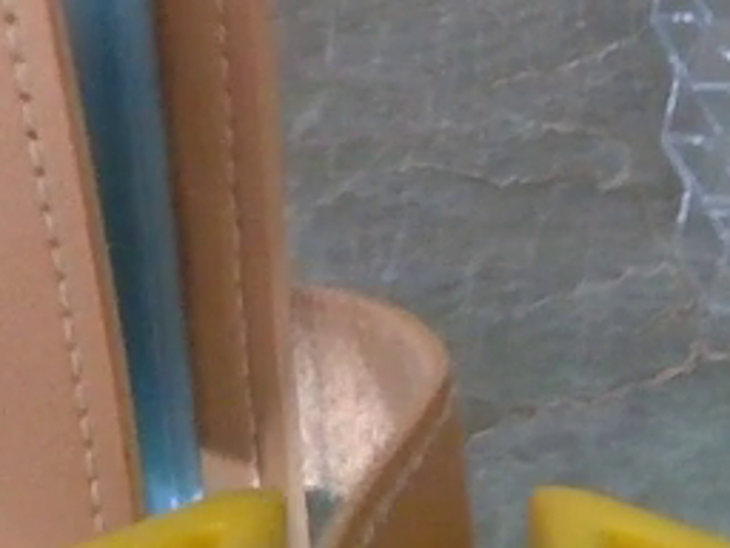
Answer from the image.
When you look at this picture and think about how far things are from the camera, which would you say is nearer, the spot at pixel (711, 503) or the spot at pixel (600, 518)?
spot at pixel (600, 518)
Please report the distance between the lens and the bright blue credit card at (118, 189). Answer in meters. No need to be exact. Leave out the unit.
0.09
Is the spot at pixel (514, 446) at a shallower depth than the spot at pixel (92, 375)?
Nope.
If you stretched a string from the spot at pixel (92, 375) straight to the spot at pixel (514, 446), how long would it be? Answer in meters. No need to be exact. Leave out the unit.
0.27
Order the spot at pixel (27, 275) and the spot at pixel (511, 506) by distance to the camera: which is closest?
spot at pixel (27, 275)
How far do you reckon the spot at pixel (711, 503) is from the bright blue credit card at (118, 189)? Answer in meters. No need to be exact. Leave out the unit.
0.25
distance the spot at pixel (109, 255) and the spot at pixel (600, 518)
Answer in meters. No need to be exact. Leave out the unit.
0.05
